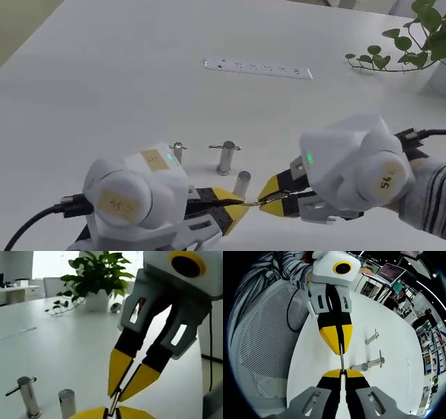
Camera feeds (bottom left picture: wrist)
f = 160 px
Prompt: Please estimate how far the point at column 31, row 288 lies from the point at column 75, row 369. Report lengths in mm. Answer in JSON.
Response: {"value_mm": 3257}

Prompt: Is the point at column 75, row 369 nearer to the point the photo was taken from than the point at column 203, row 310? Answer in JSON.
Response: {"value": false}

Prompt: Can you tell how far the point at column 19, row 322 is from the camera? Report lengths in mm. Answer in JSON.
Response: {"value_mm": 612}

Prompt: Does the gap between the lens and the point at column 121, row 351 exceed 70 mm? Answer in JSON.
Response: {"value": true}

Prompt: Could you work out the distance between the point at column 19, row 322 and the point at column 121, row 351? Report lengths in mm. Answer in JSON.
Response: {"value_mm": 628}

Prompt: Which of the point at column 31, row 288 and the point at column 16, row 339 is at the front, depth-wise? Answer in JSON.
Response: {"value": "point at column 16, row 339"}

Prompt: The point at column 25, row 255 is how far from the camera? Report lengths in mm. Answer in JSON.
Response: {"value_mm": 4027}

